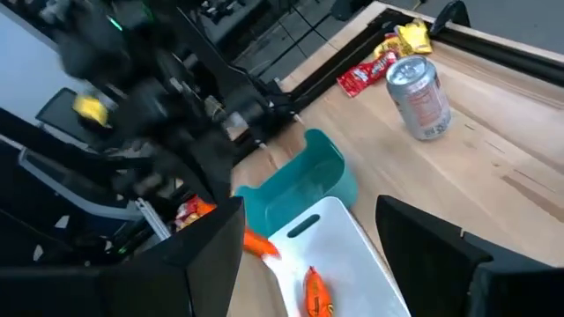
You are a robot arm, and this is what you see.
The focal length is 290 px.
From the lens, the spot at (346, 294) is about 0.382 m away.
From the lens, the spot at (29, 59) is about 2.765 m away.
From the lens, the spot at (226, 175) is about 0.300 m away.
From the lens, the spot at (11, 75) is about 2.711 m away.
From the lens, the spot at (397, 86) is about 0.381 m away.
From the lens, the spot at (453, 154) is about 0.408 m away.
